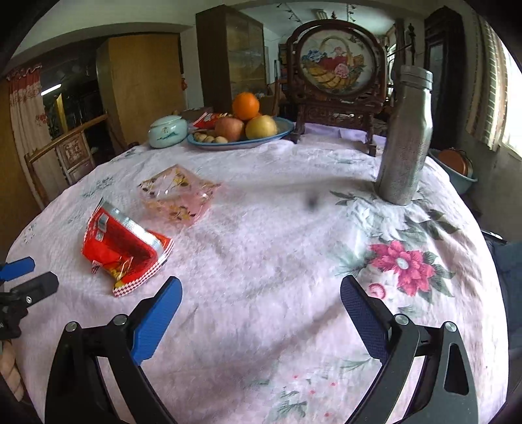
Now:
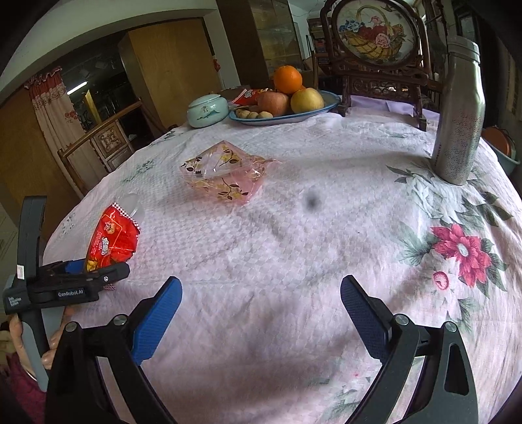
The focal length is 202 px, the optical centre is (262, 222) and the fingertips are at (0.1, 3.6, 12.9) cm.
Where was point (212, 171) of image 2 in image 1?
[164, 193]
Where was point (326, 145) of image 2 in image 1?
[274, 171]
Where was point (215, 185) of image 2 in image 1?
[167, 205]
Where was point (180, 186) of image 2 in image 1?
[136, 205]
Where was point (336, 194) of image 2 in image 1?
[277, 217]
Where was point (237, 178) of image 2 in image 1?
[186, 200]
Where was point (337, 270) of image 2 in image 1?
[274, 284]
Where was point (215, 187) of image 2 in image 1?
[167, 208]
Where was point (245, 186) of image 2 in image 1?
[193, 208]
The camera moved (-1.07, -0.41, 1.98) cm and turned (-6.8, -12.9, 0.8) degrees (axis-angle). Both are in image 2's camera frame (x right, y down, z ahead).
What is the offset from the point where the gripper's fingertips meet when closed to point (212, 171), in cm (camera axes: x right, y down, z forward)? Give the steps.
Match in image 1: (164, 193)
Lens distortion: small
Without the rotation = (164, 193) rotated by (6.8, 12.9, -0.8) degrees = (213, 172)
Shift in x = 213 - 212 = 1 px, too small to triangulate
Estimated depth ≈ 20.4 cm
Right of the camera ≈ -5.3 cm
Down from the camera ≈ -5.4 cm
Offset = (right, down, depth) - fingertips = (-5.3, -5.4, 20.4) - (0.1, 3.6, 12.9) = (-5.4, -9.0, 7.5) cm
Would the fingertips close on that exact spot? no
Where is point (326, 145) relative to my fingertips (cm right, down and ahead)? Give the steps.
Match in image 1: (274, 171)
Lens distortion: small
Without the rotation = (274, 171) rotated by (6.8, 12.9, -0.8) degrees = (322, 141)
Shift in x = 322 - 326 = -4 px, too small to triangulate
Estimated depth ≈ 30.1 cm
Right of the camera ≈ 10.4 cm
Down from the camera ≈ -12.6 cm
Offset = (right, down, depth) - fingertips = (10.4, -12.6, 30.1) - (0.1, 3.6, 12.9) = (10.3, -16.2, 17.2) cm
Would the fingertips close on that exact spot? no
